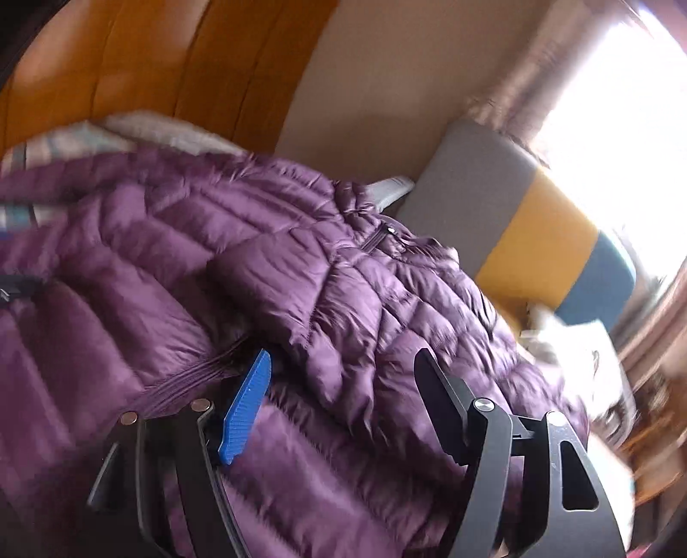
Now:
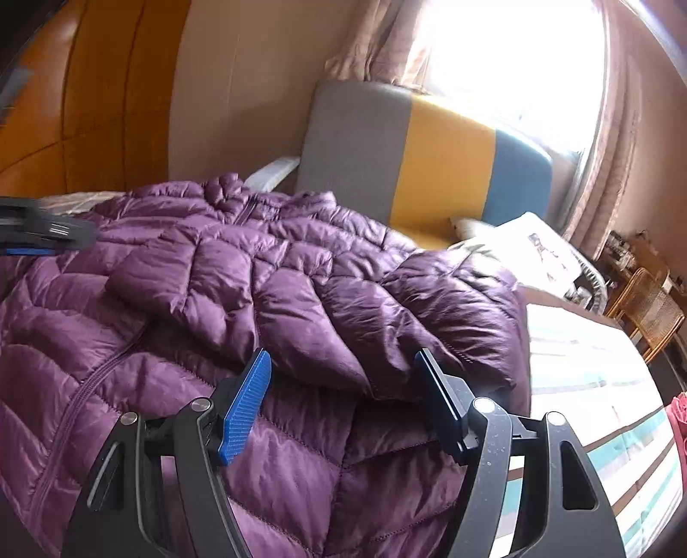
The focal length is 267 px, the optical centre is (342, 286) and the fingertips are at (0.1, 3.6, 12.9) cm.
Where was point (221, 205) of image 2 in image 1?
[351, 219]
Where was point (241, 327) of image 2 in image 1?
[358, 388]
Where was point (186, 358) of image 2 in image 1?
[293, 406]
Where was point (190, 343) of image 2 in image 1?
[299, 388]
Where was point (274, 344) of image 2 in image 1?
[388, 418]
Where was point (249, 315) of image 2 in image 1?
[369, 377]
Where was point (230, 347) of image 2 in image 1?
[342, 408]
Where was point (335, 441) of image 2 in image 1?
[410, 524]
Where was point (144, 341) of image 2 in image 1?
[238, 356]
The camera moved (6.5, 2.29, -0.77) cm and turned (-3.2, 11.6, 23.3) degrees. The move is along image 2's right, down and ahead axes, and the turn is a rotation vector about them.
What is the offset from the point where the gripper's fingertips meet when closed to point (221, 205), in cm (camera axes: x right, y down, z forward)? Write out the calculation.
In image 1: (351, 219)
Lens distortion: too large to triangulate
Estimated depth ≈ 30.1 cm
Right of the camera ≈ -15.3 cm
Down from the camera ≈ -10.2 cm
From the fingertips = (right, down, depth) - fingertips = (-15.3, -10.2, 30.1) - (0.1, 3.6, 12.9) = (-15.4, -13.8, 17.2) cm
Between the fingers? no
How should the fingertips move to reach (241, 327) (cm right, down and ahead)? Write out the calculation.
In image 1: (358, 388)
Lens distortion: too large to triangulate
Estimated depth ≈ 15.4 cm
Right of the camera ≈ -6.2 cm
Down from the camera ≈ 2.6 cm
From the fingertips = (right, down, depth) - fingertips = (-6.2, 2.6, 15.4) - (0.1, 3.6, 12.9) = (-6.3, -1.0, 2.5) cm
Between the fingers? no
